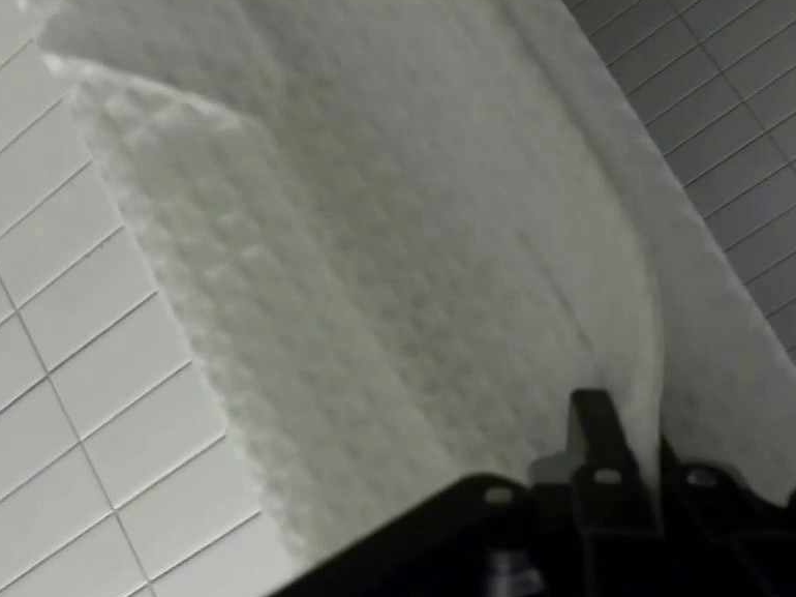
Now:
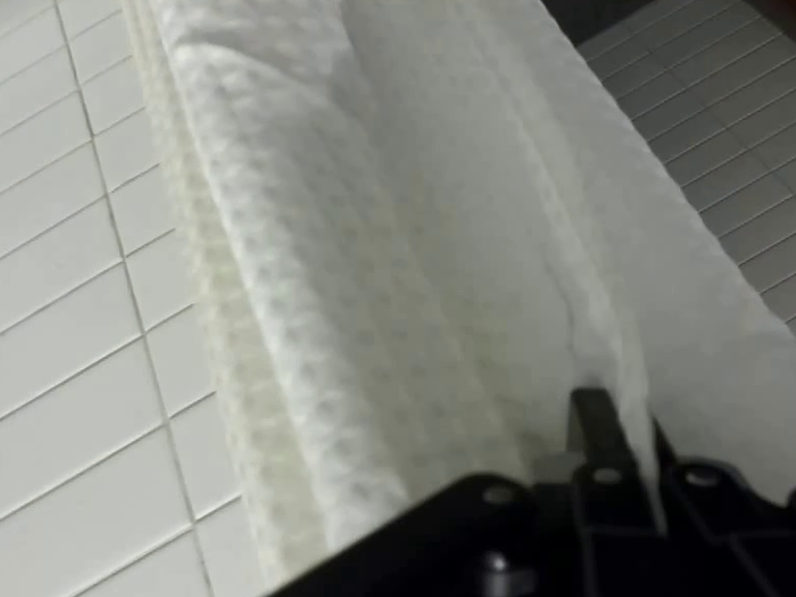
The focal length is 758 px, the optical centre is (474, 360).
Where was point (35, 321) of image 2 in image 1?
[128, 233]
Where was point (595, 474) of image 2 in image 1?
on the gripper
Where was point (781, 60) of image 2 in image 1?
out of view
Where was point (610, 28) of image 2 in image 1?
out of view
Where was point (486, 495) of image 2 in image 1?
on the gripper
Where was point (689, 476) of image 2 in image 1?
on the gripper
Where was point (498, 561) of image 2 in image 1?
on the gripper
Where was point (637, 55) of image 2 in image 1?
out of view
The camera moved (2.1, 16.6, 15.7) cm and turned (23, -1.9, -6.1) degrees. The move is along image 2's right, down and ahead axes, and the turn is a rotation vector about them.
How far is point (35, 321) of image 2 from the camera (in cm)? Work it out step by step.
Same point in image 1: (128, 233)
Lens distortion: small
With the camera's turn undone = (128, 233) rotated by (-23, 1.9, 6.1) degrees = (156, 506)
Parallax in y = 506 - 321 = 185 px
Pixels from centre = 506 - 360 = 146 px
Depth = (focal length * move down - pixels from centre * move ahead) / parallax = (758 * 16.6 - 146 * 15.7) / 185 = (12582.8 - 2292.2) / 185 = 10290.6 / 185 = 55.6 cm
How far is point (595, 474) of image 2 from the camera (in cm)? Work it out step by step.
Same point in image 1: it moves with the camera, so can't triangulate
Estimated depth ≈ 12.6 cm
